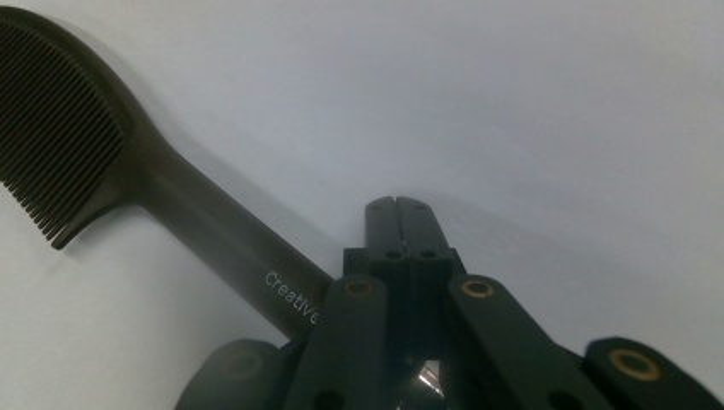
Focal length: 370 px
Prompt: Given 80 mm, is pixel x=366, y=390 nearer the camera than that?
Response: Yes.

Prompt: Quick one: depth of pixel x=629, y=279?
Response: Around 108 mm.

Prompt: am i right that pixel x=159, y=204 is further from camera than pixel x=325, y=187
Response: No.

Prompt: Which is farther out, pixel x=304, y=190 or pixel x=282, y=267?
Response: Pixel x=304, y=190.

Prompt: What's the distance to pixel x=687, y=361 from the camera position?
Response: Around 102 mm.

